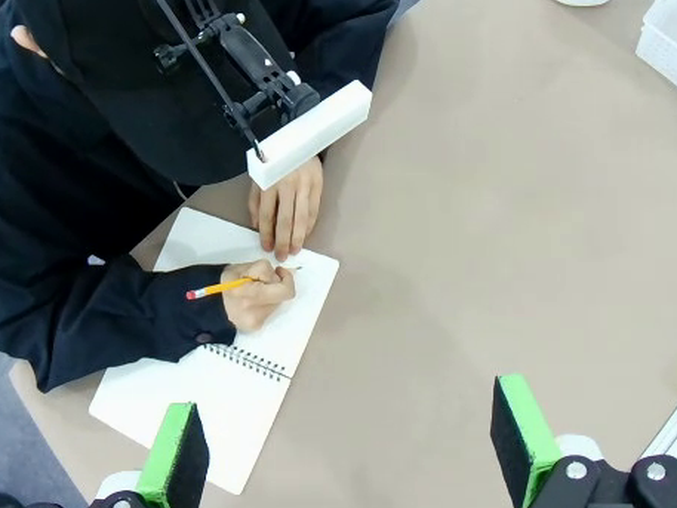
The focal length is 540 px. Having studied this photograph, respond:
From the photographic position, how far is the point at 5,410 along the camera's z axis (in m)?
1.456

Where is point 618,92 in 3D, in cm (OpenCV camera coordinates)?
(37.9, -21.2, 63.3)

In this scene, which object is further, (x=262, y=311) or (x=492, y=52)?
(x=492, y=52)

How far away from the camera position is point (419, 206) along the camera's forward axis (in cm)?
61.5

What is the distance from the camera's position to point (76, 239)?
589mm

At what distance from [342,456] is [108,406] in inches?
11.07

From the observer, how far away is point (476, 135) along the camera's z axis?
24.99 inches

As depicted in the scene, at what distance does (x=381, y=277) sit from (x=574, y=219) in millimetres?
239

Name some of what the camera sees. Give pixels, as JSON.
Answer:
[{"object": "notebook", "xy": [196, 397]}]

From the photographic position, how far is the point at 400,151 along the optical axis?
2.093ft

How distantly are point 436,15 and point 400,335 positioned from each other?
445 millimetres

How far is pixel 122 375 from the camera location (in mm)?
589

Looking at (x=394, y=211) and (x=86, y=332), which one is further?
(x=394, y=211)

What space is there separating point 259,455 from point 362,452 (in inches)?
4.33

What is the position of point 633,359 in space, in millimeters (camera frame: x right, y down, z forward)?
(333, 119, 536)

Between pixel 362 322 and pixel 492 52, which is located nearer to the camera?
pixel 362 322

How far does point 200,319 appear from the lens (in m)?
0.551

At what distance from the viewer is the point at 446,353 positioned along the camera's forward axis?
56.3 centimetres
